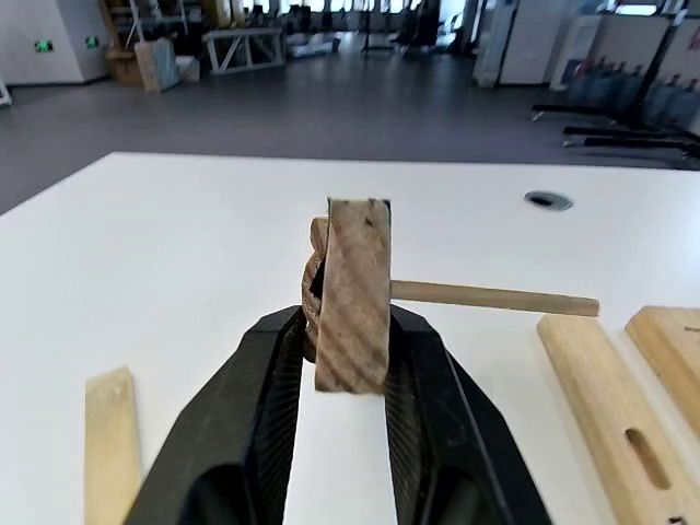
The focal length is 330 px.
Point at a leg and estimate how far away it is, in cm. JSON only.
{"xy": [352, 268], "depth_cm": 7.7}
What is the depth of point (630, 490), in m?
0.15
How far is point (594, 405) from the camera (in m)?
0.19
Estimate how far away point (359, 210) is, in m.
0.08
